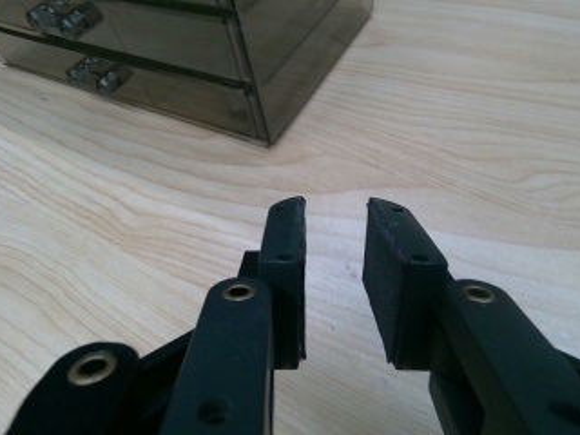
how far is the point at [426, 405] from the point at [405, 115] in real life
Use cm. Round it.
14
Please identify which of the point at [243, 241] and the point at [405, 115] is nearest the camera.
point at [243, 241]
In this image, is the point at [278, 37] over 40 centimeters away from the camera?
No.
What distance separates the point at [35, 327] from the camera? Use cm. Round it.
17
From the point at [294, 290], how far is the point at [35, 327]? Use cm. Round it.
15
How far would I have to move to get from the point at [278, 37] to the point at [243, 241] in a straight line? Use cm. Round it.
9
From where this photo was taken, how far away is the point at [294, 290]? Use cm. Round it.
8
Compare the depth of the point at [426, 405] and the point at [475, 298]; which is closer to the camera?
point at [475, 298]
